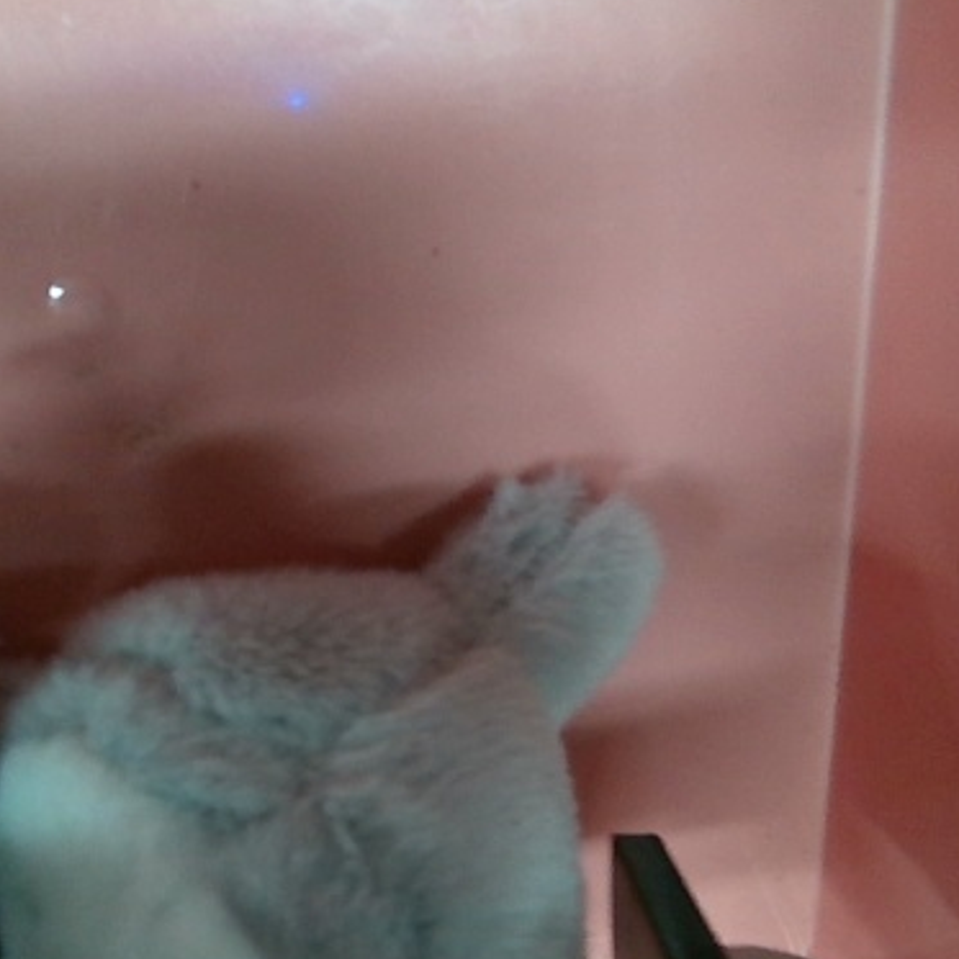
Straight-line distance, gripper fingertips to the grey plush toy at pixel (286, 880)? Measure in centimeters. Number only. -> 6.1
